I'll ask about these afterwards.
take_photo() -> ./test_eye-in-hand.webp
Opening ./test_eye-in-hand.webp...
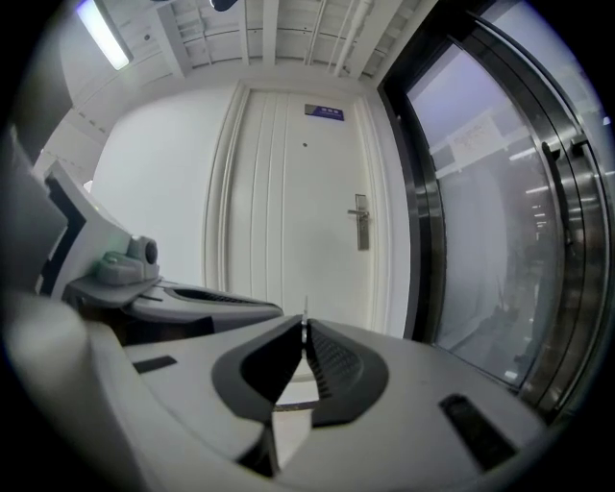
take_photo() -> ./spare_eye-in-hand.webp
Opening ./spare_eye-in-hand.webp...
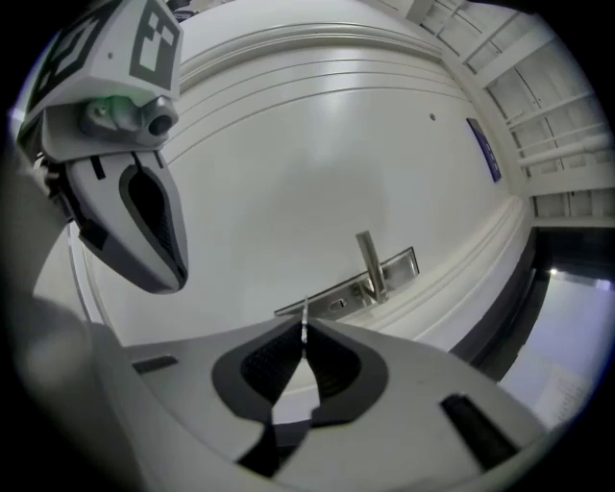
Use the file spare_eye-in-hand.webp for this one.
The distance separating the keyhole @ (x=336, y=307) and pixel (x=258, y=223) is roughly 22.8 centimeters.
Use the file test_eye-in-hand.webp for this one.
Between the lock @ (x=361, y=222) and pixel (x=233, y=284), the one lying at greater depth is the lock @ (x=361, y=222).
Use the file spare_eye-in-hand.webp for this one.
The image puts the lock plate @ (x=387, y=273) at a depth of 28.1 centimeters.
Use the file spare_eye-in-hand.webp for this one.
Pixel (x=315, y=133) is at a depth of 26.8 centimeters.
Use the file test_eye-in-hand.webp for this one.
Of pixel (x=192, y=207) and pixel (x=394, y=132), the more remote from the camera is pixel (x=394, y=132).
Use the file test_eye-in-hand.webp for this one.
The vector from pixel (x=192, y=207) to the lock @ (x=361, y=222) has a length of 93.4 centimeters.
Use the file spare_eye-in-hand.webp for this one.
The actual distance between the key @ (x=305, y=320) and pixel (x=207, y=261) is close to 27.0 centimeters.
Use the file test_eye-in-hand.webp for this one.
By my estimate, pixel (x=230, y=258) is 69.0 centimeters from the camera.
